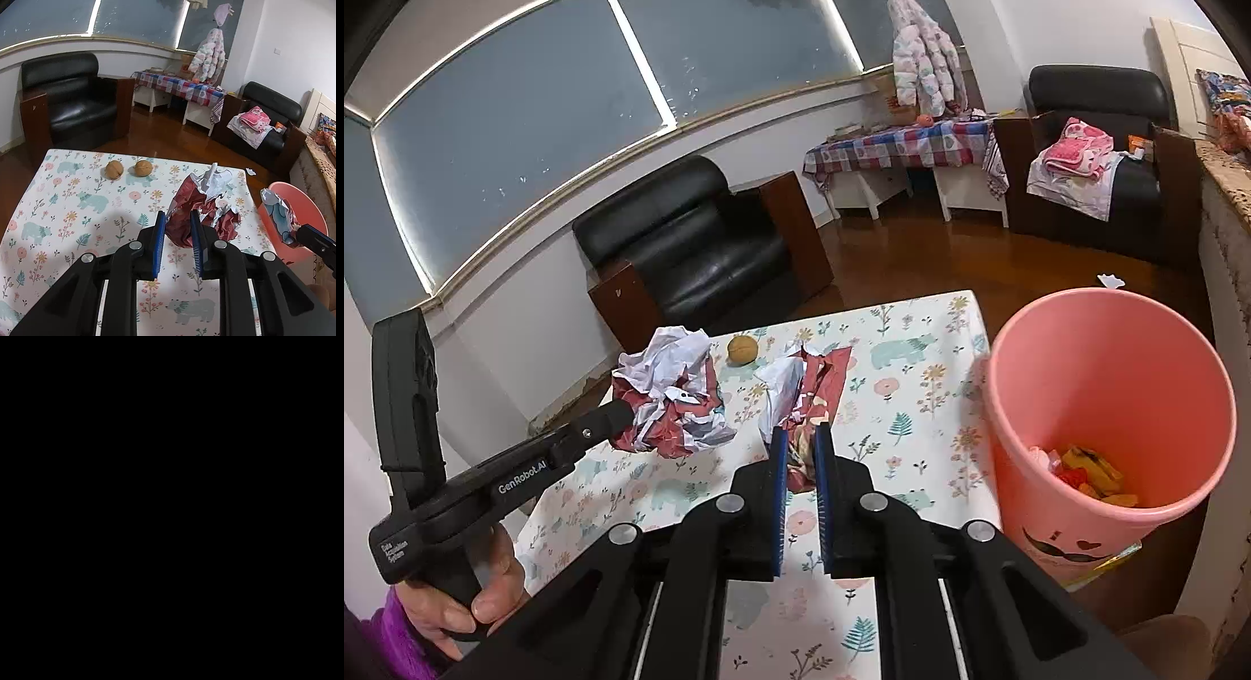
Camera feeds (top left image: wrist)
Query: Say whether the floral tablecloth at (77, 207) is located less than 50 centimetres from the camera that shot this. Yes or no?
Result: Yes
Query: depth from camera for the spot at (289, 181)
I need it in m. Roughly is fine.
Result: The camera is 1.22 metres from the spot at (289, 181).
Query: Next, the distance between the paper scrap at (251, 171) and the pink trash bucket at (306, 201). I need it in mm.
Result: It's about 1079 millimetres.
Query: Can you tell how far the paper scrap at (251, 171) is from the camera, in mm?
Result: It's about 1335 millimetres away.
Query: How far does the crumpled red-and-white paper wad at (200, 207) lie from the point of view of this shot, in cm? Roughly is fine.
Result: Estimated at 13 centimetres.
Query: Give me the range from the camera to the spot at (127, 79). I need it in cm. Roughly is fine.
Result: I'd estimate 106 centimetres.
